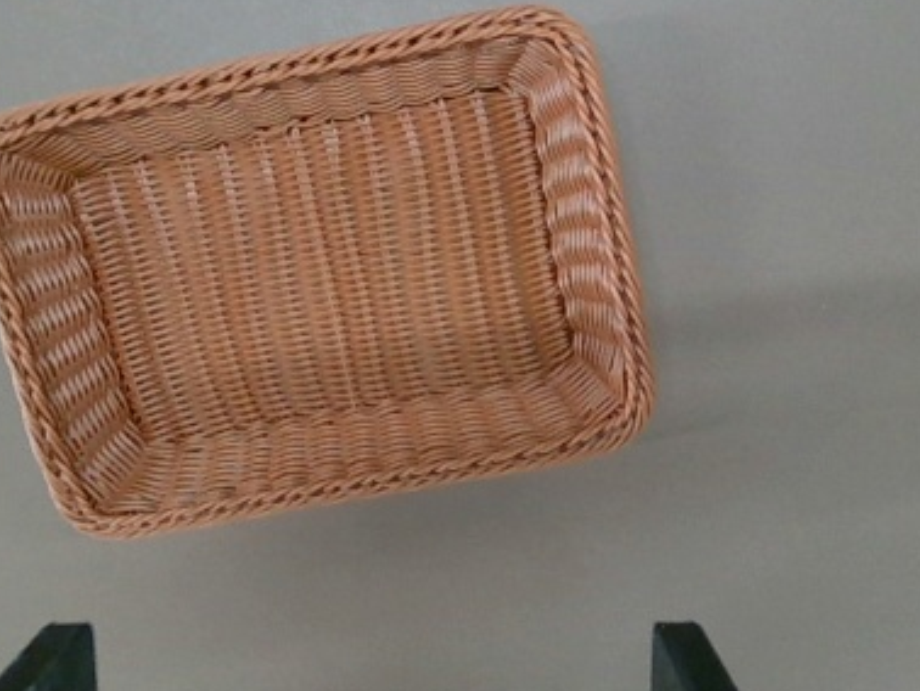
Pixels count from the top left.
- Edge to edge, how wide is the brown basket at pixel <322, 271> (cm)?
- About 23.9 cm.
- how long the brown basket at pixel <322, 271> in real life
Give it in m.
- 0.337 m.
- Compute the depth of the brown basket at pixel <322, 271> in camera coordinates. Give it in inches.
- I'd say 22.0 in.
